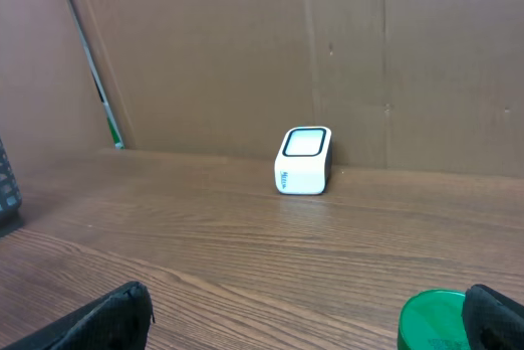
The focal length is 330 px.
[request] How far should the fingers shift up or down, in the wrist frame, to be in line with the jar at (440,325)? Use millimeters.
[reply] 99 millimetres down.
[request] remaining TCP advance to the jar at (440,325)? Use millimeters.
[reply] 78 millimetres.
